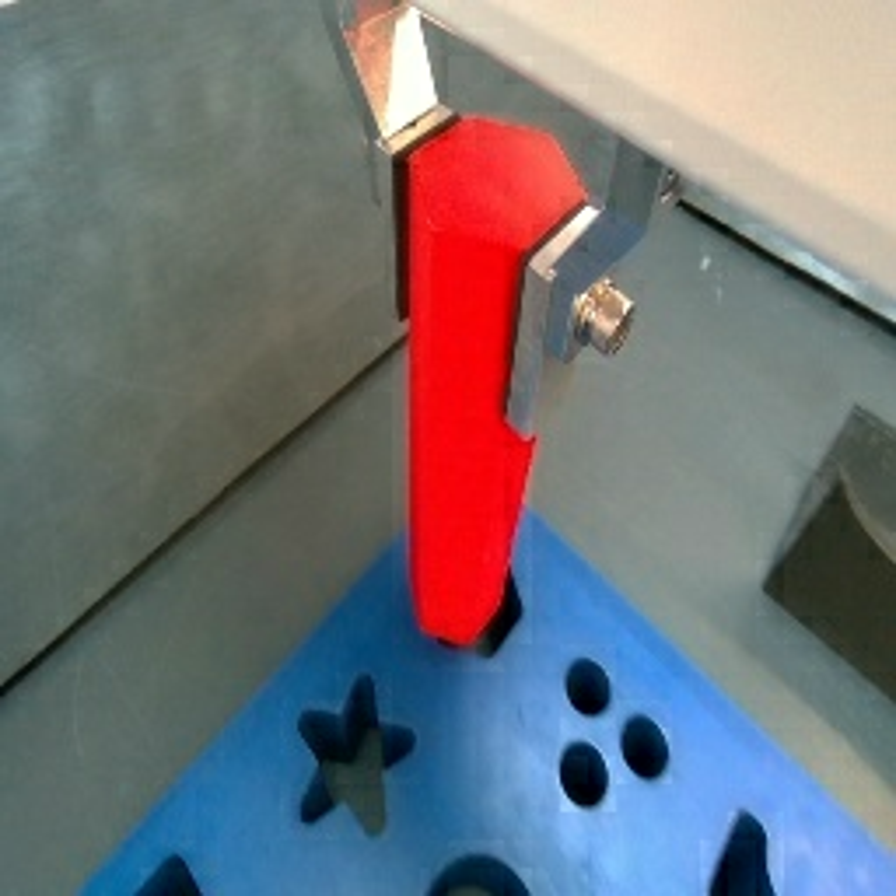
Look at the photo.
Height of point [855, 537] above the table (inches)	2
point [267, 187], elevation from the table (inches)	3
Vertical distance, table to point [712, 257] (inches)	0
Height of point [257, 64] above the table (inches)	5
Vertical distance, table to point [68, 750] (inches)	0
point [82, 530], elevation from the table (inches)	1
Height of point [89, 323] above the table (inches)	3
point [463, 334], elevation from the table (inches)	7
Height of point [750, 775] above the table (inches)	2
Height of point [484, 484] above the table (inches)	6
